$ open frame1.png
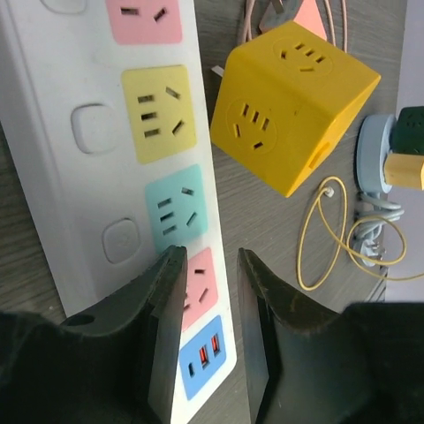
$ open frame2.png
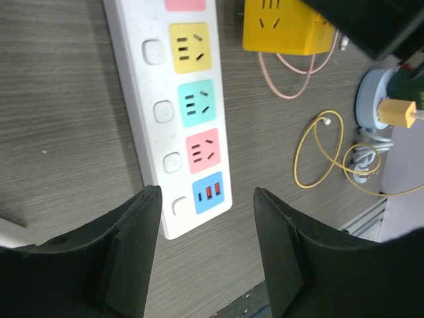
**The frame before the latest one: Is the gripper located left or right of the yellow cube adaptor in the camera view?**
Left.

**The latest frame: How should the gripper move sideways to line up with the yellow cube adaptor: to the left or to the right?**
Right.

